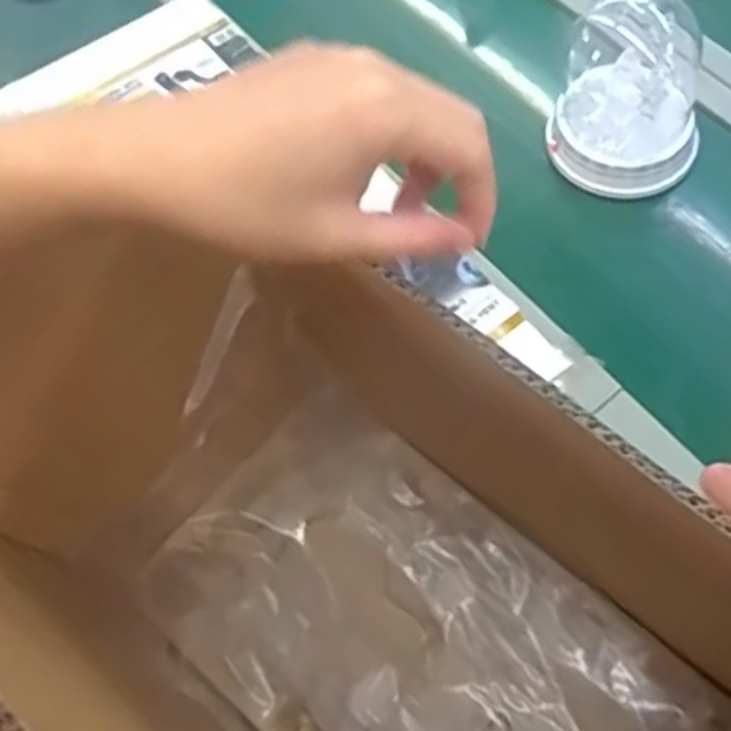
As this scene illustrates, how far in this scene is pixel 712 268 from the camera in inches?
30.63

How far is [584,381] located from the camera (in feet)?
2.40

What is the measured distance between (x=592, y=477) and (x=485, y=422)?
86 mm

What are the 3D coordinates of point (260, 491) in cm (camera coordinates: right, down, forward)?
(-7.4, 9.0, 67.0)

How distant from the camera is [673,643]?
1.813 feet

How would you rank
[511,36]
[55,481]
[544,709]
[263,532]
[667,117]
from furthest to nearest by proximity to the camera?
[511,36], [667,117], [263,532], [544,709], [55,481]

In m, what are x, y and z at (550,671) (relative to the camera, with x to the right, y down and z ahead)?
(0.125, 0.203, 0.586)

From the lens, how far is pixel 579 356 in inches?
29.10

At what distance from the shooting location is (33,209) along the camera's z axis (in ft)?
0.94

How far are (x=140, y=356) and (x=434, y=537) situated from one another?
0.816 feet

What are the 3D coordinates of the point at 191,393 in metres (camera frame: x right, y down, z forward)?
(-0.098, 0.014, 0.530)

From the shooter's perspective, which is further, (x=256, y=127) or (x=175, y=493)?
(x=175, y=493)

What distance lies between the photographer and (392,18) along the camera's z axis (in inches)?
38.77

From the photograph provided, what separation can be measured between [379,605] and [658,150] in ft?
1.59

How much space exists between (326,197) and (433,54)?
0.73 metres

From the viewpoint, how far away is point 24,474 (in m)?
0.50

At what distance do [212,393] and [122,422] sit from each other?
53mm

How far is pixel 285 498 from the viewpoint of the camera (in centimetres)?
68.8

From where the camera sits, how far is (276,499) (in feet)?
2.27

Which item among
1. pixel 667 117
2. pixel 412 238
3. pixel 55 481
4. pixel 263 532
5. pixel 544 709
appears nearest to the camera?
pixel 412 238

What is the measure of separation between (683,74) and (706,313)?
23.0 centimetres

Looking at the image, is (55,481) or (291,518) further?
(291,518)
